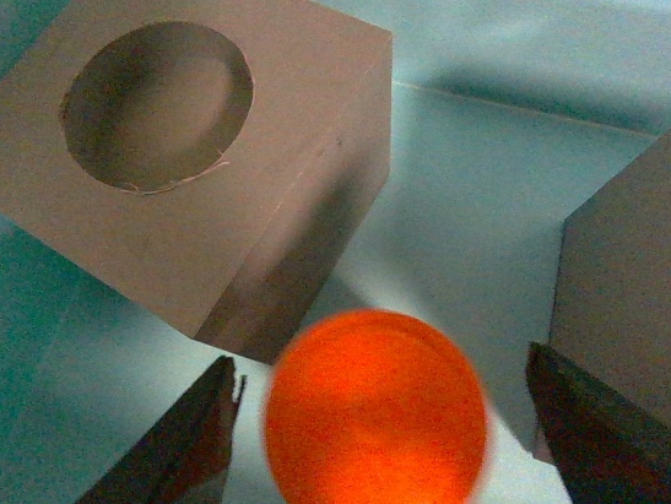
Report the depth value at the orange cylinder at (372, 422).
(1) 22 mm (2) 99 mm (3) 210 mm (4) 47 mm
(2)
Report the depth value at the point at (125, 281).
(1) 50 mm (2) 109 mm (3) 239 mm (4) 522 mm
(2)
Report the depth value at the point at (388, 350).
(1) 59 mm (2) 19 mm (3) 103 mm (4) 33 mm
(3)
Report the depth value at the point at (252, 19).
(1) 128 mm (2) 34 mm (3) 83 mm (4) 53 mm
(1)
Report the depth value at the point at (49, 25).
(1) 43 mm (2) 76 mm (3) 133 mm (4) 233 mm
(3)
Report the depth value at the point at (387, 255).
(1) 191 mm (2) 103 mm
(1)
